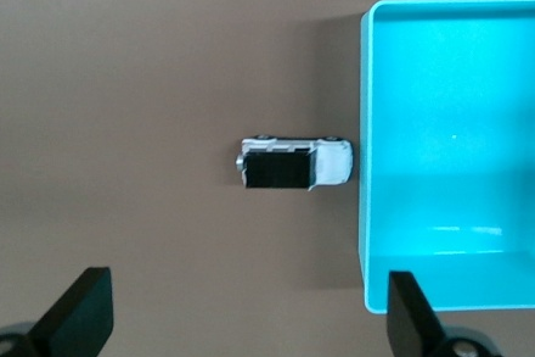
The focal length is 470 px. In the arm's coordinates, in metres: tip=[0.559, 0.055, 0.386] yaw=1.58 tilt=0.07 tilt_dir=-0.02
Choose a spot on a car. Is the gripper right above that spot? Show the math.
Car: pixel (294, 163)
Where the gripper would land: (272, 109)
Error right in the picture ~ 0.023 m
Error up in the picture ~ -0.047 m
Picture right, in the arm's axes = (cos(yaw), sin(yaw)) = (cos(1.58), sin(1.58)) = (-0.009, 1.000)
Picture up, in the arm's axes = (-sin(yaw), cos(yaw)) = (-1.000, -0.009)
Move = error right * picture right + error up * picture up = 0.023 * (-0.009, 1.000) + (-0.047) * (-1.000, -0.009) = (0.047, 0.023) m
Goal = tip + move = (0.559, 0.055) + (0.047, 0.023) = (0.606, 0.078) m
Length of the move = sqrt(0.047**2 + 0.023**2) = 0.052 m
Lined up (within 0.02 m)? 0.052 >= 0.02, so no
